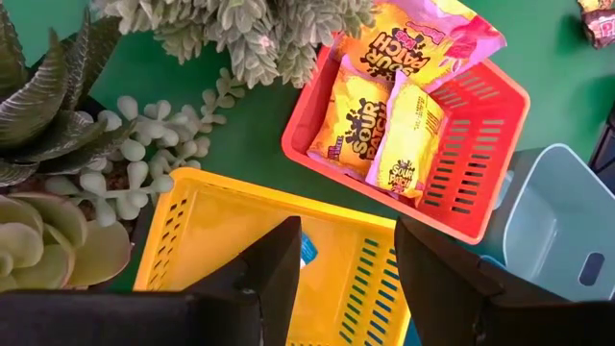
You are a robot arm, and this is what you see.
<question>Seen from the camera, which is farther off, the spot at pixel column 438, row 297 or the spot at pixel column 395, row 138?</question>
<answer>The spot at pixel column 395, row 138.</answer>
<question>Report the depth value at the spot at pixel column 271, row 153. In mm, please.</question>
<answer>208 mm.</answer>
<question>how much further is the spot at pixel column 226, row 67 than the spot at pixel column 149, row 267 from the cam
In mm, please.</question>
<answer>59 mm.</answer>
<question>Depth of the spot at pixel column 196, row 170 from the viewer? In mm, please.</question>
<answer>137 mm.</answer>
<question>Estimate the distance from the camera to the spot at pixel column 149, row 230. In mm, please.</question>
<answer>140 mm.</answer>
